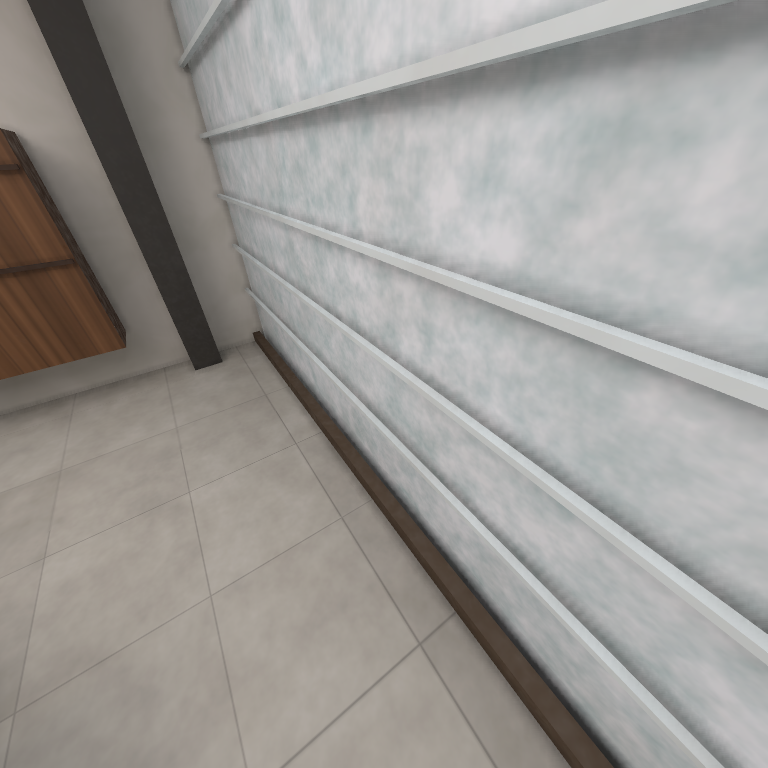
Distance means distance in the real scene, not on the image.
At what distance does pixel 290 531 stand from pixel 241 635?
0.376m

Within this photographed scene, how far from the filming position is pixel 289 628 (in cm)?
110.6

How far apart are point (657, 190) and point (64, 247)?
244.5 cm

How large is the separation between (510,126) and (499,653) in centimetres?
130.4

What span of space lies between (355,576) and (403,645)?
275 millimetres

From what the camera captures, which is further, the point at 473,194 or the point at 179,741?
the point at 179,741

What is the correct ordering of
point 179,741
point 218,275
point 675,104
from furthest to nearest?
point 218,275, point 179,741, point 675,104

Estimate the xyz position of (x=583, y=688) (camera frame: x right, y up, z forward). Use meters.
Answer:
(0.511, -0.780, 0.825)

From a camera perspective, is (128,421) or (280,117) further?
(128,421)

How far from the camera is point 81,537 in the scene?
140.0 cm

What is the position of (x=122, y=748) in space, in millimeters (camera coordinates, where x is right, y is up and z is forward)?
(-725, -1011, 894)

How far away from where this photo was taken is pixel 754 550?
16.57 inches

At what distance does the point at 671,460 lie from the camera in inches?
18.33

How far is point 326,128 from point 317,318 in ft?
2.485

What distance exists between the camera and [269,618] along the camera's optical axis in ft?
3.715

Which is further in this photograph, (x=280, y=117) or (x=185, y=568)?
(x=185, y=568)

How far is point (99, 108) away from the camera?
1.603m

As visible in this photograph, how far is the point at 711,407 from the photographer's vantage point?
0.406 metres

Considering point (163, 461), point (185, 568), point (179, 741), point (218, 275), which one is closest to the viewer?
point (179, 741)

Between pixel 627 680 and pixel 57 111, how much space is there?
10.189ft

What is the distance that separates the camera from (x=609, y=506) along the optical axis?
0.577m

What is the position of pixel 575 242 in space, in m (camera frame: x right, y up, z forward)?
(0.279, 0.206, 0.470)

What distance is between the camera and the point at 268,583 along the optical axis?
4.018ft
